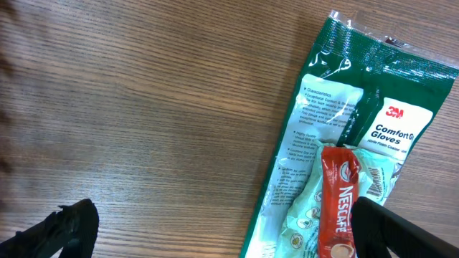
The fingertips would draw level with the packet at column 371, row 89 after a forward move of 11 centimetres.
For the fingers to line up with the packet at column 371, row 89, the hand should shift 11 centimetres right.
